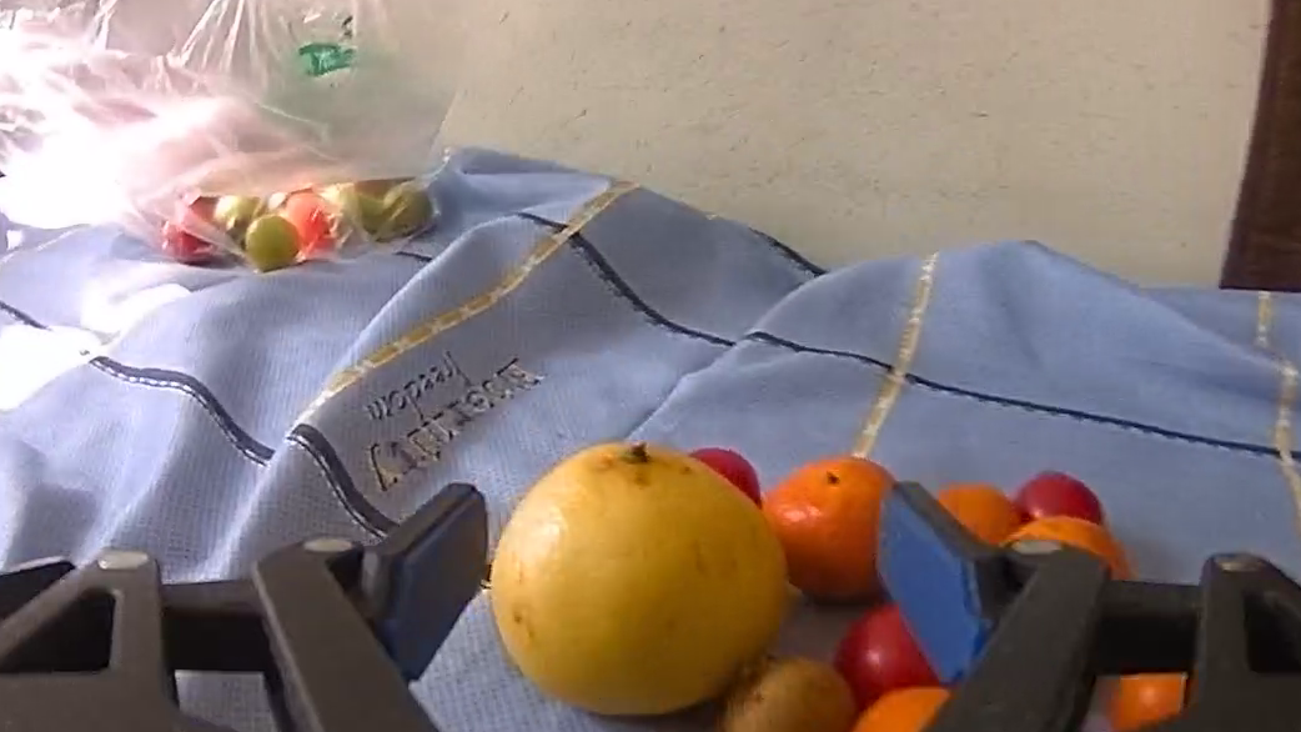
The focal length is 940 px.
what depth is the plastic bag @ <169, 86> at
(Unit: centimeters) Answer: Approx. 35.9 centimeters.
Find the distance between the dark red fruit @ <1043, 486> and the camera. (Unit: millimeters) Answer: Approx. 233 millimeters.
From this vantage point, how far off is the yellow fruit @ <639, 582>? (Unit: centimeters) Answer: Approx. 16.9 centimeters.
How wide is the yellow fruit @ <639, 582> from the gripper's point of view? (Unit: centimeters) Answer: Approx. 5.6 centimeters.
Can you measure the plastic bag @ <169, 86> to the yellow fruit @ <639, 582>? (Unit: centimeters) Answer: Approx. 32.1 centimeters.
